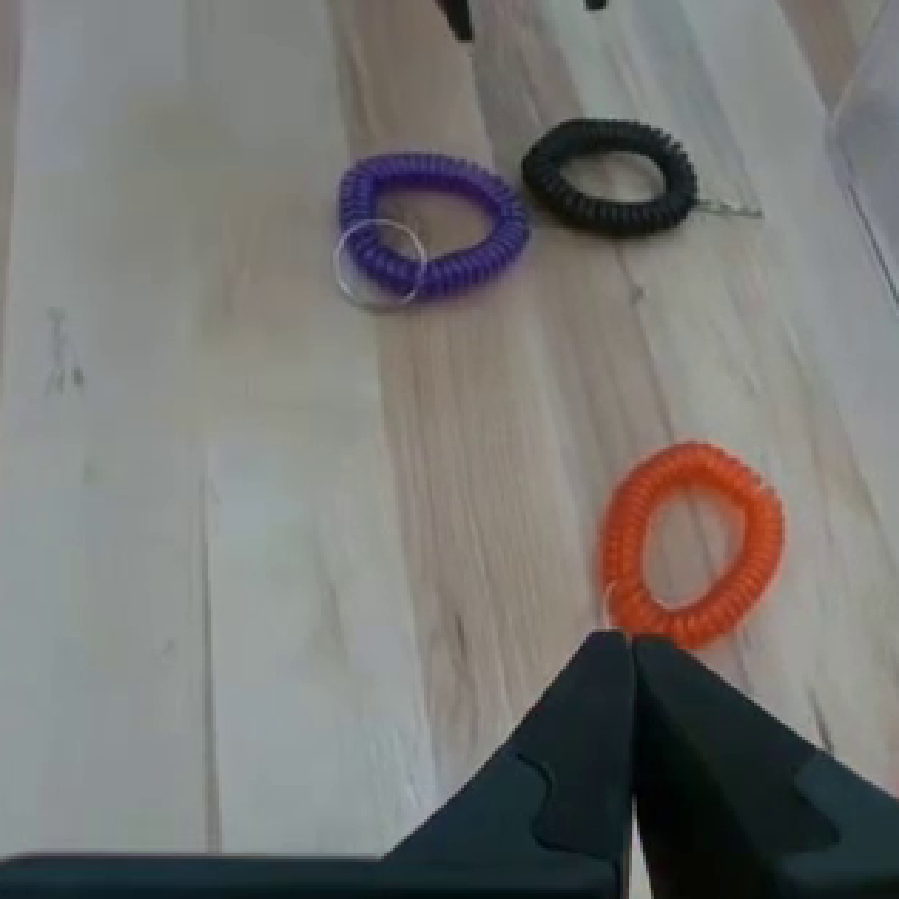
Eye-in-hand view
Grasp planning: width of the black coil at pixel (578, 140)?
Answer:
roughly 5.5 cm
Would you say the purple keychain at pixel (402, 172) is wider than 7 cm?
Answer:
no
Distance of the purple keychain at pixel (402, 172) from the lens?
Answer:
roughly 26.2 cm
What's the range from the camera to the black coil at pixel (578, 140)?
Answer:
roughly 28.7 cm
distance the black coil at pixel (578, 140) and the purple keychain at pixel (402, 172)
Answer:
roughly 5.9 cm
